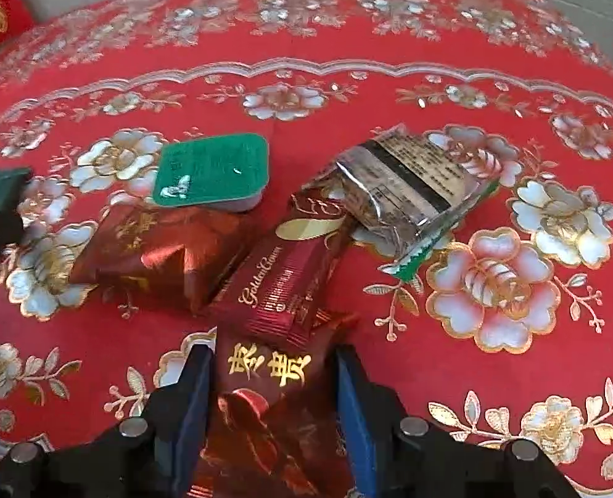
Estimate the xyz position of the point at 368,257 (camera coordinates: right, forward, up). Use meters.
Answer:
(0.025, 0.154, -0.004)

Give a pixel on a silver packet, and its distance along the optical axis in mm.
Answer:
(407, 191), 143 mm

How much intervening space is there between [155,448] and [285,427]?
0.041 meters

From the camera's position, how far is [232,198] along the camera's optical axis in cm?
15.3

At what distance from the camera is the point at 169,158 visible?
17.1 cm

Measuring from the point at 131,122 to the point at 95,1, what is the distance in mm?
449

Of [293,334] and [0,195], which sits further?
[0,195]

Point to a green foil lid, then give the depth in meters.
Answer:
(213, 173), 0.162 meters

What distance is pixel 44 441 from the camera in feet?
0.364

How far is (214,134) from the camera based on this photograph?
20.6 cm

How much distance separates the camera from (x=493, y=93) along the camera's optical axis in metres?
0.222

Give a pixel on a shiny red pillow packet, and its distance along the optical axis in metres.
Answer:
(154, 259), 0.132 metres

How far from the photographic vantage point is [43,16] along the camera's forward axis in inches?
17.72

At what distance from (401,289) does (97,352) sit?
0.410 feet

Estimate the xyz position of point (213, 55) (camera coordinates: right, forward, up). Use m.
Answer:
(-0.071, 0.265, 0.153)

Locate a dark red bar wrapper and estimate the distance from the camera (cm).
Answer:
[283, 284], 12.5 cm

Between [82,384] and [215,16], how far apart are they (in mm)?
344

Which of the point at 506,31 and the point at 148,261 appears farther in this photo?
the point at 506,31

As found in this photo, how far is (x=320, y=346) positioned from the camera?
0.113 meters

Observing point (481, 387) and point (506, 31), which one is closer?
point (481, 387)

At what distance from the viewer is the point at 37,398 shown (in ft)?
0.397
